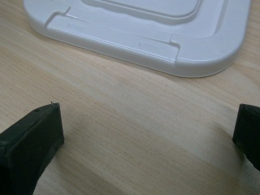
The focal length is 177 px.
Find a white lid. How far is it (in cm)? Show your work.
Pixel: (143, 28)
Endpoints: (54, 39), (243, 39)
Span in the image = 243 − 54 = 189 px
True span ≈ 12.9 cm
Distance = focal length × true span ÷ span in the image = 177 × 12.9 ÷ 189 = 12.1 cm
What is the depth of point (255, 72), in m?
0.12
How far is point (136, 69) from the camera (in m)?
0.12
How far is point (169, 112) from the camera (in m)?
0.10
